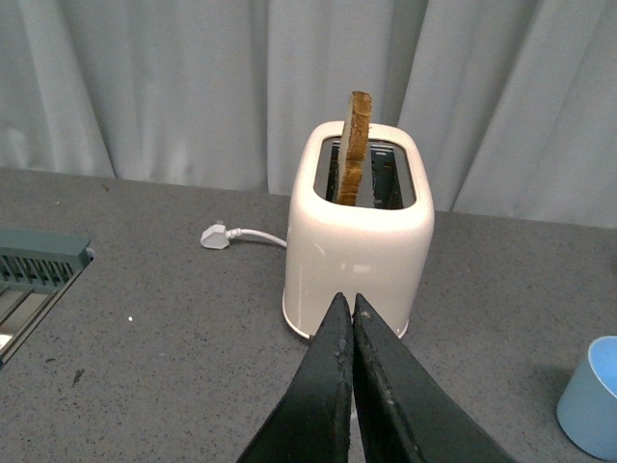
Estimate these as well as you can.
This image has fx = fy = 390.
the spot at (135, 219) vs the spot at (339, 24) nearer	The spot at (339, 24).
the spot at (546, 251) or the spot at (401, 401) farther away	The spot at (546, 251).
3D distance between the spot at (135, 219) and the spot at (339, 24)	395 millimeters.
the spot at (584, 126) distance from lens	531 millimeters.
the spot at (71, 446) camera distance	312 millimeters.
